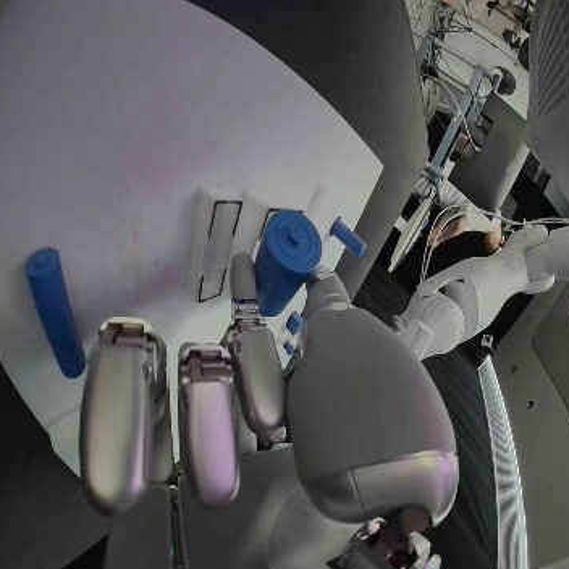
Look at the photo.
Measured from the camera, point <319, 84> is 13 centimeters away.
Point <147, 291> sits 11 centimeters from the camera.
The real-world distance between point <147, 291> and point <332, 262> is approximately 26 centimeters.
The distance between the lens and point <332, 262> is 32 centimeters.
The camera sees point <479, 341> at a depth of 211 centimeters.
